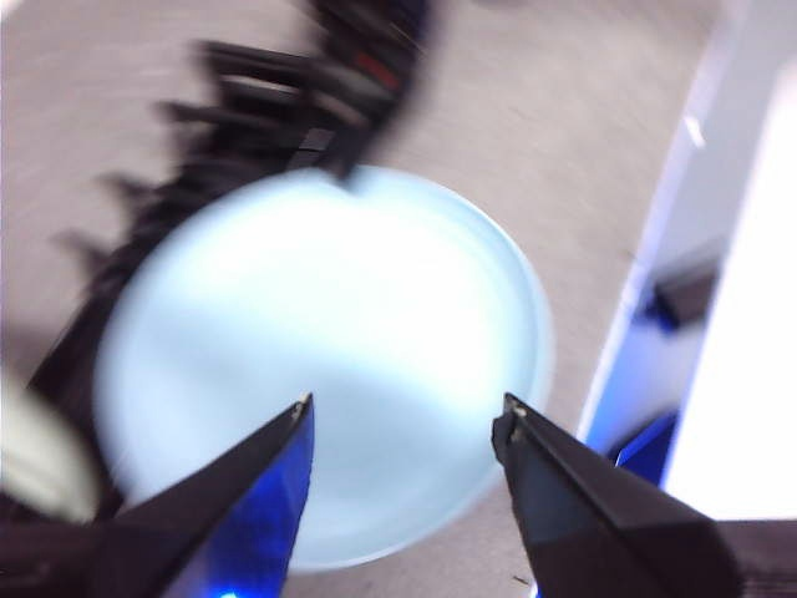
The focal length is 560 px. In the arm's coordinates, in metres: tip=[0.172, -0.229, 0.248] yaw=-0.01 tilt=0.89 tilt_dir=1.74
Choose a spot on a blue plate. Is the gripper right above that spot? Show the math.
Blue plate: at (336, 361)
Going straight down, the gripper lands at: (502, 547)
Gap right in the picture: about -0.073 m
Gap up in the picture: about 0.083 m
Picture right, in the arm's axes = (cos(yaw), sin(yaw)) = (cos(-0.01), sin(-0.01)) = (1.000, -0.010)
Picture up, in the arm's axes = (-sin(yaw), cos(yaw)) = (0.010, 1.000)
Move = gap right * picture right + gap up * picture up = -0.073 * (1.000, -0.010) + 0.083 * (0.010, 1.000) = (-0.072, 0.084) m
Goal = tip + move = (0.172, -0.229) + (-0.072, 0.084) = (0.100, -0.145) m
Distance to move = sqrt((-0.072)^2 + 0.084^2) = 0.111 m
Lined up (within 0.02 m)? 0.111 >= 0.02, so no
